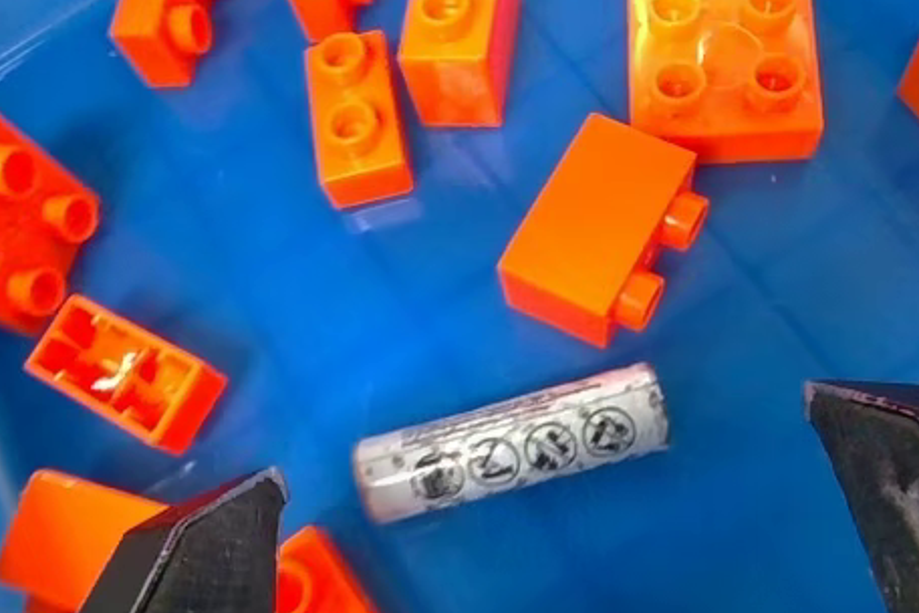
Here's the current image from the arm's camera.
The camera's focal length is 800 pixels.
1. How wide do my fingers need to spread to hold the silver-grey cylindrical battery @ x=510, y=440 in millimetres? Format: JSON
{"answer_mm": 14}
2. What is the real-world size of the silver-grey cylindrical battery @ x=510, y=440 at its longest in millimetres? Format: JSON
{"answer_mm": 50}
